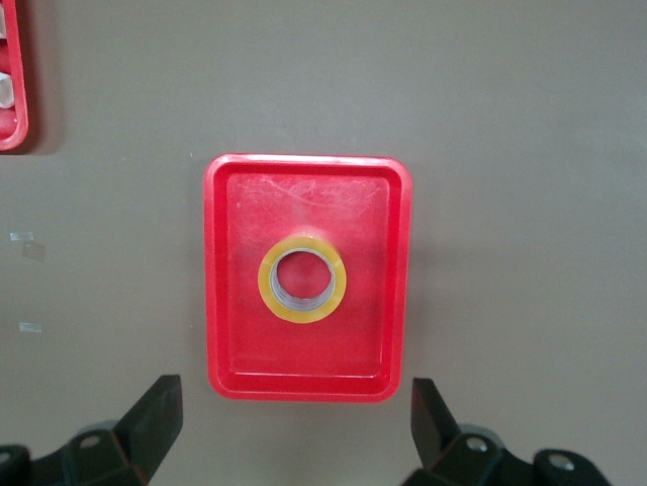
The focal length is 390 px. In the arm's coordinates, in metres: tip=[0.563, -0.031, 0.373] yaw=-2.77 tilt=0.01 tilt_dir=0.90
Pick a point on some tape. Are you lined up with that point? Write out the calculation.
Tape: at (301, 278)
Spot straight below the gripper: (318, 254)
Error right in the picture ≈ -0.024 m
Error up in the picture ≈ -0.034 m
Picture right, in the arm's axes = (cos(yaw), sin(yaw)) = (cos(-2.77), sin(-2.77)) = (-0.932, -0.363)
Picture up, in the arm's axes = (-sin(yaw), cos(yaw)) = (0.363, -0.932)
Move = error right × picture right + error up × picture up = -0.024 × (-0.932, -0.363) + (-0.034) × (0.363, -0.932) = (0.010, 0.040) m
Goal = tip + move = (0.563, -0.031) + (0.010, 0.040) = (0.573, 0.009) m
Distance to move = √(0.010² + 0.040²) = 0.041 m
Lined up (within 0.02 m)? 0.041 ≥ 0.02, so no
